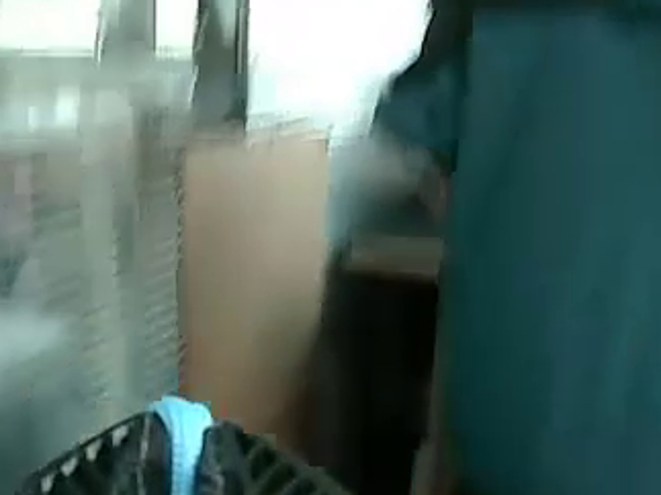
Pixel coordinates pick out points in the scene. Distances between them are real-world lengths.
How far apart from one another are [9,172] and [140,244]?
24.7cm

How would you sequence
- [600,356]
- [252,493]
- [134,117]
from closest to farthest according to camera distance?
[252,493]
[600,356]
[134,117]

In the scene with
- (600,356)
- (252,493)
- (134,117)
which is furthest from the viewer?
(134,117)

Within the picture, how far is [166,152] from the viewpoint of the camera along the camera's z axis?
1.321 meters

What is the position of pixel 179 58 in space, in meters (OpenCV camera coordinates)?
(-0.218, -0.273, 1.334)

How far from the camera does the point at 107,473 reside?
0.376 ft

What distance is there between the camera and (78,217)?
1.197 m

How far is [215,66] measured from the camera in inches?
55.77

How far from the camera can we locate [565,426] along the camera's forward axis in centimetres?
88.4

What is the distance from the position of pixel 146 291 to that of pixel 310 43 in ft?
1.822

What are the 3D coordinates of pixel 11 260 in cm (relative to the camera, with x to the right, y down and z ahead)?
(-39.4, 1.5, 110.9)

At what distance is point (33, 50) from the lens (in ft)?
3.652

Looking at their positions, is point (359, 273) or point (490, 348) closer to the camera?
point (490, 348)

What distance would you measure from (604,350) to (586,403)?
0.058 meters

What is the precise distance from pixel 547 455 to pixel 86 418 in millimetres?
600

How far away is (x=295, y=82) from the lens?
1587 millimetres

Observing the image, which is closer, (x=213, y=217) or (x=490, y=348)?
(x=490, y=348)

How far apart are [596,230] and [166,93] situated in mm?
711

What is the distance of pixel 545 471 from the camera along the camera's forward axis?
3.000 feet

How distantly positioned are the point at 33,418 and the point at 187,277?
31.0cm

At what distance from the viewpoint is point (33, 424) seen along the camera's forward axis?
1109 mm

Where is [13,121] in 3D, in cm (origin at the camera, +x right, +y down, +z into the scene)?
(-38.4, -15.4, 109.9)

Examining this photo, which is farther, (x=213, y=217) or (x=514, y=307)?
(x=213, y=217)
